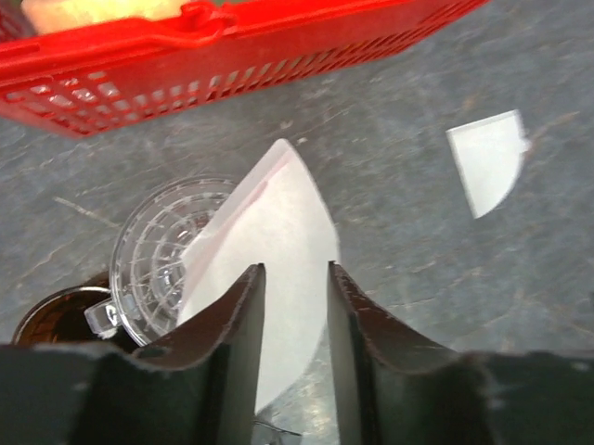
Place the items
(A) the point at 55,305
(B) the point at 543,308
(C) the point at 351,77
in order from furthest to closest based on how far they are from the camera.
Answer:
(B) the point at 543,308
(C) the point at 351,77
(A) the point at 55,305

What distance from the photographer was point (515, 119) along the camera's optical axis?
53.1cm

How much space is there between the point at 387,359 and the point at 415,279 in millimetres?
436

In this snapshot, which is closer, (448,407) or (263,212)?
(448,407)

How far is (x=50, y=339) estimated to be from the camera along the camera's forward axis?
336 millimetres

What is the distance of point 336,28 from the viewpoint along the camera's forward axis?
0.282 meters

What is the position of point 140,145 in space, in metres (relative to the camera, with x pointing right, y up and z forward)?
(-0.157, 0.078, 0.404)

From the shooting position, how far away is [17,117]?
0.256 meters

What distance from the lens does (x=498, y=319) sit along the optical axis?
0.514 metres

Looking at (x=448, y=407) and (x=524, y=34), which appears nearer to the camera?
(x=448, y=407)

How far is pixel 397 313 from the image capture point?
18.72 inches

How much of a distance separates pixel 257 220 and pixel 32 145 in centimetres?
30.8

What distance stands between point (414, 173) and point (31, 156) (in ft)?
1.342

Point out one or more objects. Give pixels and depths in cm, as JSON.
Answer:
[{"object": "dripper", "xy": [152, 245], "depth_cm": 22.0}, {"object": "filter", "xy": [281, 217], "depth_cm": 19.0}]

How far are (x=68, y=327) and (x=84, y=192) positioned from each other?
0.128 meters

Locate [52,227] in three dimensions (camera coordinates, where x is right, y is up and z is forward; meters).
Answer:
(-0.232, -0.005, 0.380)

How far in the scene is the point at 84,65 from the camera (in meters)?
0.177

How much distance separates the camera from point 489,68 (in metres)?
0.522
